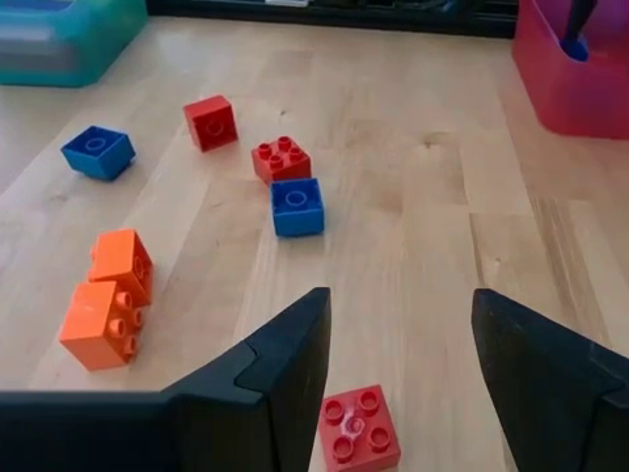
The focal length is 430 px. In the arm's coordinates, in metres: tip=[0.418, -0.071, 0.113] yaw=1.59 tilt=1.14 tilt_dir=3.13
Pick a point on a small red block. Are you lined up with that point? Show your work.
Small red block: at (359, 426)
Spot straight below the gripper: (373, 446)
Offset right in the picture ≈ -0.006 m
Offset up in the picture ≈ 0.009 m
Picture right, in the arm's axes = (cos(yaw), sin(yaw)) = (cos(1.59), sin(1.59)) = (-0.019, 1.000)
Picture up, in the arm's axes = (-sin(yaw), cos(yaw)) = (-1.000, -0.019)
Move = offset right * picture right + offset up * picture up = -0.006 * (-0.019, 1.000) + 0.009 * (-1.000, -0.019) = (-0.009, -0.006) m
New position = tip + move = (0.418, -0.071) + (-0.009, -0.006) = (0.409, -0.077) m
Distance to move = sqrt((-0.009)^2 + (-0.006)^2) = 0.011 m
Lined up (within 0.02 m)? 0.011 < 0.02, so yes
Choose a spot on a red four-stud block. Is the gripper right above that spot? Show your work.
Red four-stud block: at (281, 159)
Spot straight below the gripper: (373, 446)
Offset right in the picture ≈ -0.062 m
Offset up in the picture ≈ 0.186 m
Picture right, in the arm's axes = (cos(yaw), sin(yaw)) = (cos(1.59), sin(1.59)) = (-0.019, 1.000)
Picture up, in the arm's axes = (-sin(yaw), cos(yaw)) = (-1.000, -0.019)
Move = offset right * picture right + offset up * picture up = -0.062 * (-0.019, 1.000) + 0.186 * (-1.000, -0.019) = (-0.185, -0.066) m
New position = tip + move = (0.418, -0.071) + (-0.185, -0.066) = (0.233, -0.137) m
Distance to move = sqrt((-0.185)^2 + (-0.066)^2) = 0.196 m
Lined up (within 0.02 m)? 0.196 >= 0.02, so no
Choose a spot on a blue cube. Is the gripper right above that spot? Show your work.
Blue cube: at (296, 206)
Spot straight below the gripper: (373, 446)
Offset right in the picture ≈ -0.047 m
Offset up in the picture ≈ 0.142 m
Picture right, in the arm's axes = (cos(yaw), sin(yaw)) = (cos(1.59), sin(1.59)) = (-0.019, 1.000)
Picture up, in the arm's axes = (-sin(yaw), cos(yaw)) = (-1.000, -0.019)
Move = offset right * picture right + offset up * picture up = -0.047 * (-0.019, 1.000) + 0.142 * (-1.000, -0.019) = (-0.141, -0.050) m
New position = tip + move = (0.418, -0.071) + (-0.141, -0.050) = (0.277, -0.121) m
Distance to move = sqrt((-0.141)^2 + (-0.050)^2) = 0.150 m
Lined up (within 0.02 m)? 0.150 >= 0.02, so no
